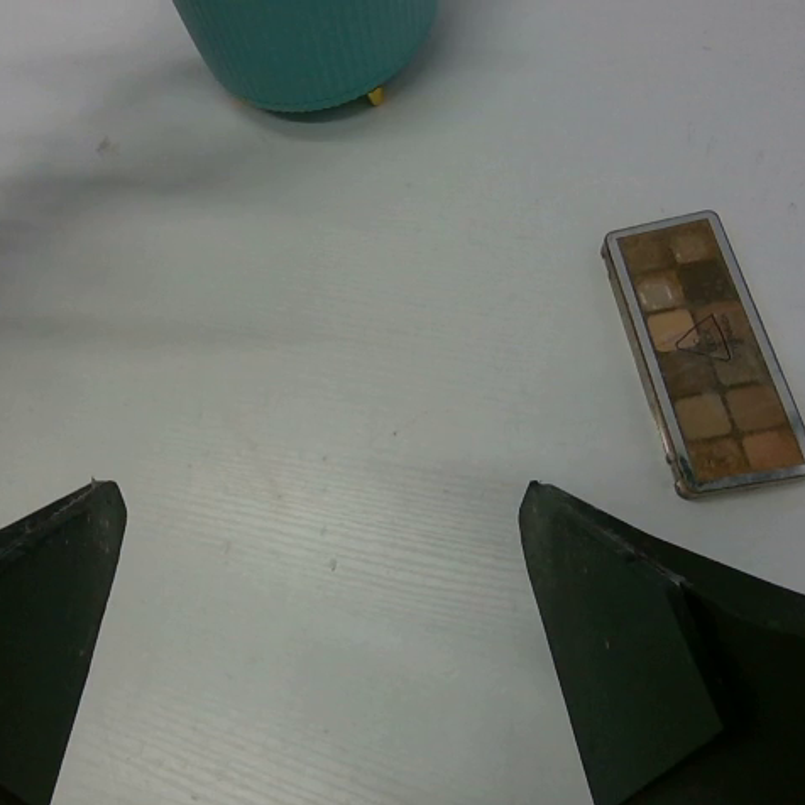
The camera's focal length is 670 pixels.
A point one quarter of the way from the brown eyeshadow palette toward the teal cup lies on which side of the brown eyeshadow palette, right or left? left
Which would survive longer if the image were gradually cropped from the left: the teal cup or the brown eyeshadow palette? the brown eyeshadow palette
